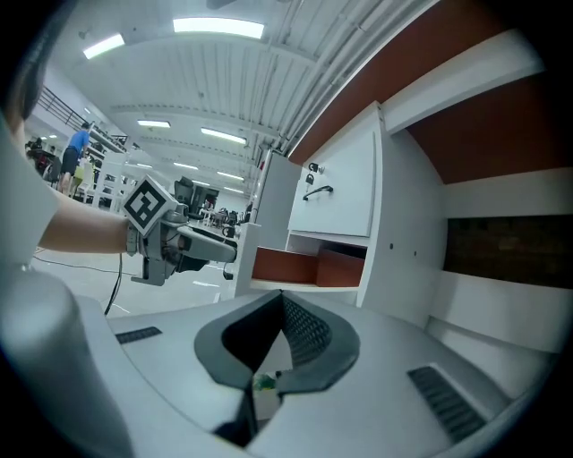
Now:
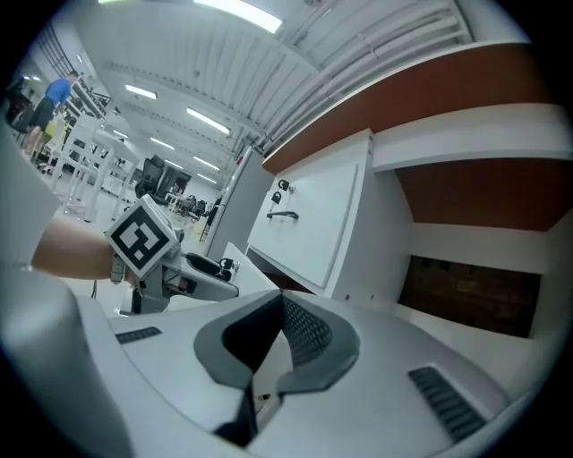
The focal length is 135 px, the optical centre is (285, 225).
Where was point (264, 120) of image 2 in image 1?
[276, 122]
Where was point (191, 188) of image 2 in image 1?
[220, 202]
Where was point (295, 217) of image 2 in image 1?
[330, 190]
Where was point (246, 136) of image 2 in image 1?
[262, 142]
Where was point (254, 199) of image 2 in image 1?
[283, 199]
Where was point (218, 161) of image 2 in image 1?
[241, 171]
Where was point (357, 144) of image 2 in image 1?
[368, 116]
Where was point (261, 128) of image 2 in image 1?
[275, 130]
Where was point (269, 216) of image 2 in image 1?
[306, 198]
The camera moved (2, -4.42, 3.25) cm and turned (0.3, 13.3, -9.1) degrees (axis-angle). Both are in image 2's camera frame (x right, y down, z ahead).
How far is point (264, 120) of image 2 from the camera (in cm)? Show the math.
In image 1: (276, 122)
Lens distortion: too large to triangulate
Depth ~ 260.6 cm
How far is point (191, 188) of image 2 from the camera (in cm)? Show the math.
In image 1: (220, 202)
Lens distortion: too large to triangulate
Depth ~ 379.8 cm
